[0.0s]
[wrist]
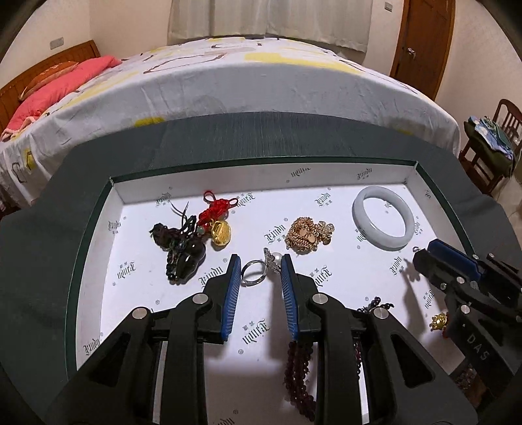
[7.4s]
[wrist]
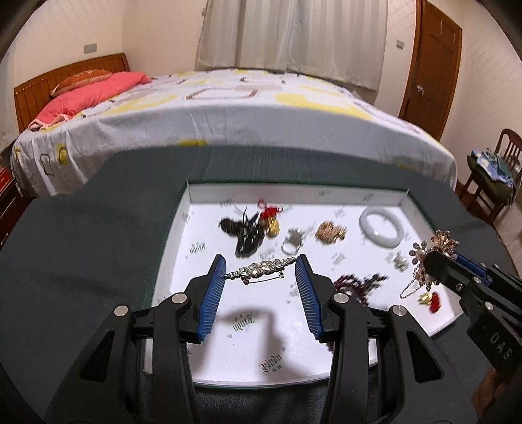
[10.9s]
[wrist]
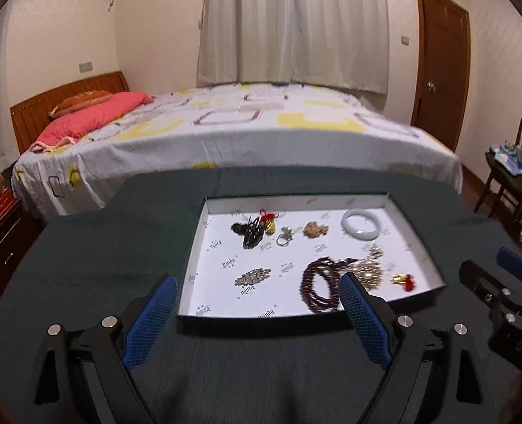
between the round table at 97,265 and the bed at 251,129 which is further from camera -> bed
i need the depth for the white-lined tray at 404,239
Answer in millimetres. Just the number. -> 303
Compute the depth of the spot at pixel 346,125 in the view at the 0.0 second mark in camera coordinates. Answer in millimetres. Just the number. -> 314
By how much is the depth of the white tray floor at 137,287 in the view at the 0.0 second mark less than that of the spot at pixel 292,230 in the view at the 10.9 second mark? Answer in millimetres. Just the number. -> 211
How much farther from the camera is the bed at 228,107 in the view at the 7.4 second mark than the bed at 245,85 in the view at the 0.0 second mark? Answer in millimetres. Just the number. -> 101
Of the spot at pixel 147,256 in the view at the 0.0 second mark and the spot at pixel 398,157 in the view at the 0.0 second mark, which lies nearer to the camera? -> spot at pixel 147,256 in the view at the 0.0 second mark
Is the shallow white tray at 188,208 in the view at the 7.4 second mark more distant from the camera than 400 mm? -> no
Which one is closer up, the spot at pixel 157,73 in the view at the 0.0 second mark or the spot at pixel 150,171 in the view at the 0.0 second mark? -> spot at pixel 150,171 in the view at the 0.0 second mark
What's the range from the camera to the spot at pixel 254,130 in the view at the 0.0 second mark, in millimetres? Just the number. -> 283
